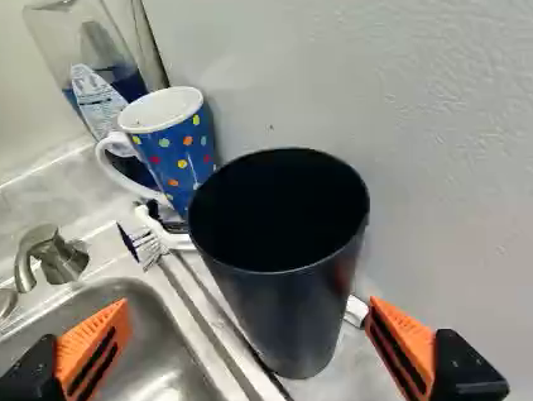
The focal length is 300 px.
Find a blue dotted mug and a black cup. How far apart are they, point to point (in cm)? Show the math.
Blue dotted mug: at (164, 124), depth ≈ 27.4 cm
Black cup: at (279, 218), depth ≈ 20.1 cm
Difference across the image ≈ 13.2 cm
Depth difference = 27.4 - 20.1 = 7.3 cm
Straight-line distance = sqrt(difference across the image^2 + depth difference^2) = sqrt(13.2^2 + 7.3^2) = 15.1 cm
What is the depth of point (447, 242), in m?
0.157
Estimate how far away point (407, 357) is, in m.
0.133
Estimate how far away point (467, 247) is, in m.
0.149
